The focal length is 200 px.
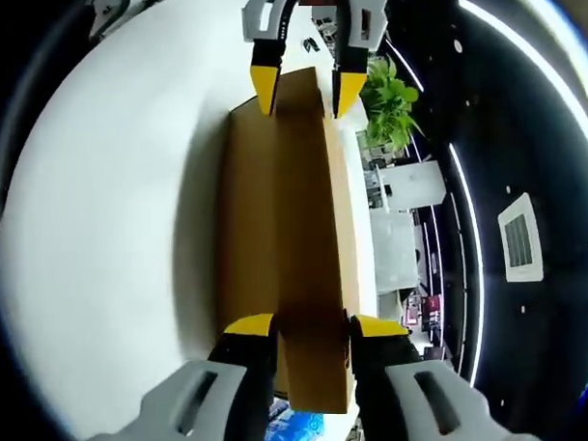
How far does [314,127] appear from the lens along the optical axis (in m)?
0.135

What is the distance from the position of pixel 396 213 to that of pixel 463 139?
10.590 ft

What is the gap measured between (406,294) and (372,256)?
68.20 inches

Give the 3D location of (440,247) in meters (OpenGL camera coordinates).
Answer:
(3.779, -0.689, -4.231)

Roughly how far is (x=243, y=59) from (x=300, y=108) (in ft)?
0.754

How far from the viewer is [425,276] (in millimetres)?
4286

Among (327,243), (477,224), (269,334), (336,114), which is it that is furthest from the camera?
(477,224)

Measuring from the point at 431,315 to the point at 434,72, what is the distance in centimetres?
466.6

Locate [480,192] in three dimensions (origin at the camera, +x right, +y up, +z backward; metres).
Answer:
(3.255, 0.523, -2.422)

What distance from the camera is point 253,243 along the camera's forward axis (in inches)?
5.53

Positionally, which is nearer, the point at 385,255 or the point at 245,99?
the point at 245,99

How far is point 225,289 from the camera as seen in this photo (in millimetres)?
159

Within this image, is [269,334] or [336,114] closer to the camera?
[269,334]

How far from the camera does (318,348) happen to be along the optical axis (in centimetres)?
10.1

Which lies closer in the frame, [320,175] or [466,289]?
[320,175]

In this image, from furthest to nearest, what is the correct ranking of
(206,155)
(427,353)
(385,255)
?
(427,353)
(385,255)
(206,155)

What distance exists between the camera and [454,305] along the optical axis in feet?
12.055

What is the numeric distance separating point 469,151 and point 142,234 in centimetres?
419.5

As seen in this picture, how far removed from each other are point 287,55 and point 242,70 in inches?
10.97

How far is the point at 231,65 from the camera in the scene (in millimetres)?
226

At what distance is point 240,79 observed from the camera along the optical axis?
24.6cm

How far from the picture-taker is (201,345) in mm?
141

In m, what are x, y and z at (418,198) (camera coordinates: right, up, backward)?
(3.297, 0.611, -4.662)
